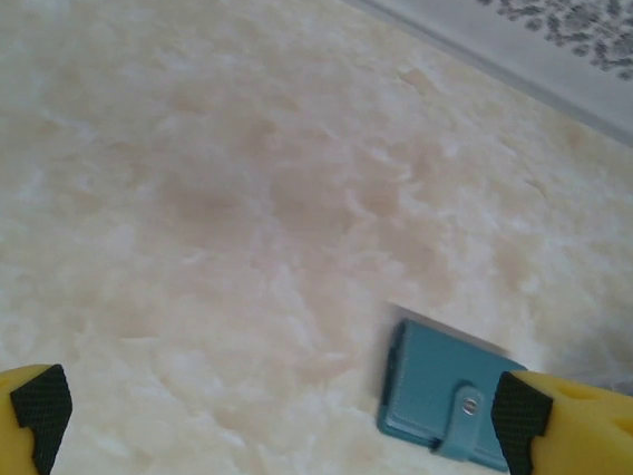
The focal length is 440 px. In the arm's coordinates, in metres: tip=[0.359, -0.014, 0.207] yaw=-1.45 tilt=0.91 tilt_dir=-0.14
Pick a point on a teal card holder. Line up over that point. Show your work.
Teal card holder: at (442, 377)
Going straight down, the gripper lands at: (176, 408)
Gap right in the image ~ 0.172 m
Gap up in the image ~ 0.021 m
Image right, in the arm's axes = (cos(yaw), sin(yaw)) = (cos(-1.45), sin(-1.45)) = (0.121, -0.993)
Image up, in the arm's axes = (-sin(yaw), cos(yaw)) = (0.993, 0.121)
Move = gap right * image right + gap up * image up = 0.172 * (0.121, -0.993) + 0.021 * (0.993, 0.121) = (0.042, -0.168) m
Goal = tip + move = (0.359, -0.014) + (0.042, -0.168) = (0.401, -0.182) m
Length of the move = sqrt(0.042**2 + (-0.168)**2) = 0.173 m
Lined up already (within 0.02 m)? 0.173 >= 0.02, so no
